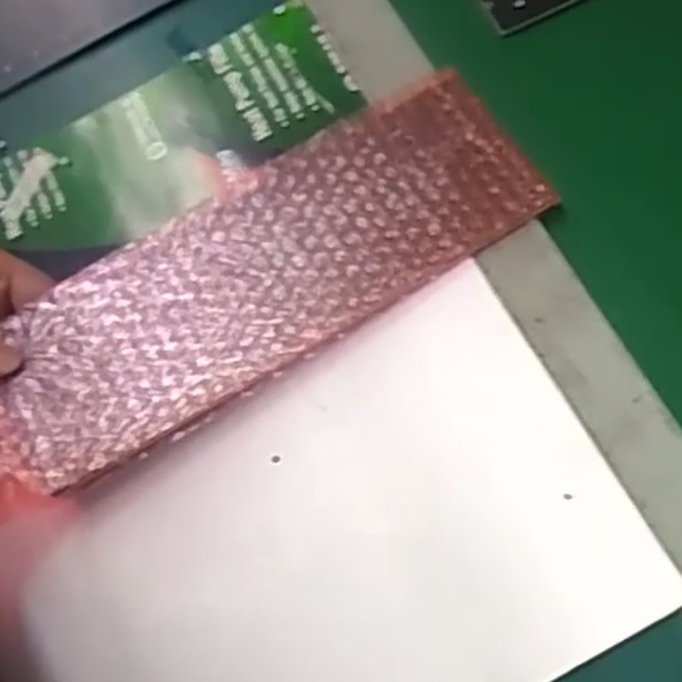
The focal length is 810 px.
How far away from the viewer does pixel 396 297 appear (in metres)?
0.40

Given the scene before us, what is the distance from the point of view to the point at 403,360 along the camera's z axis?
39.5cm

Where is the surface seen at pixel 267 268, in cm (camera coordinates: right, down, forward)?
(-3.5, -3.4, 41.7)

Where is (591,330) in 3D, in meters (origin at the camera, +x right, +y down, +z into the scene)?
(0.120, -0.005, 0.382)

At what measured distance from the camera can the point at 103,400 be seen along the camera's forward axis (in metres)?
0.40

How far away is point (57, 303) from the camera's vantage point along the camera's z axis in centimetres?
42.6

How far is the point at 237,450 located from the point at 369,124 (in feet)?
0.61

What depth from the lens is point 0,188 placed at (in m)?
0.50

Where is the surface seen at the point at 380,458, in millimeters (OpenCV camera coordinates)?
(19, 57, 384)

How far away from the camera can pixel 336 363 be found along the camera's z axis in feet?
1.31

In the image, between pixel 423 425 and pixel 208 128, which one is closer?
pixel 423 425

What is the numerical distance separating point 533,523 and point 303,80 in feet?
0.91

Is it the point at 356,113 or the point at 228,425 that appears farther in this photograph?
the point at 356,113

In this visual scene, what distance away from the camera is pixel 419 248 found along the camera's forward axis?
0.40 m

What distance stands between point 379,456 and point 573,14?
27.3 cm

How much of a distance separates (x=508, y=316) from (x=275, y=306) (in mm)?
114

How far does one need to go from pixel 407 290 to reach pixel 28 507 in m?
0.21

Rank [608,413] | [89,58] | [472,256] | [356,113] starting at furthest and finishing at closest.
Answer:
[89,58] → [356,113] → [472,256] → [608,413]

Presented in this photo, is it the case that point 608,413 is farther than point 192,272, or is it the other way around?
point 192,272

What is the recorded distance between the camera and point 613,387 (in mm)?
368

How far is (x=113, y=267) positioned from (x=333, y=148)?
0.413 feet

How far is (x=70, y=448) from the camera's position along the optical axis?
38.9cm

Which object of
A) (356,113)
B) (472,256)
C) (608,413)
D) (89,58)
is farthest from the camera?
(89,58)
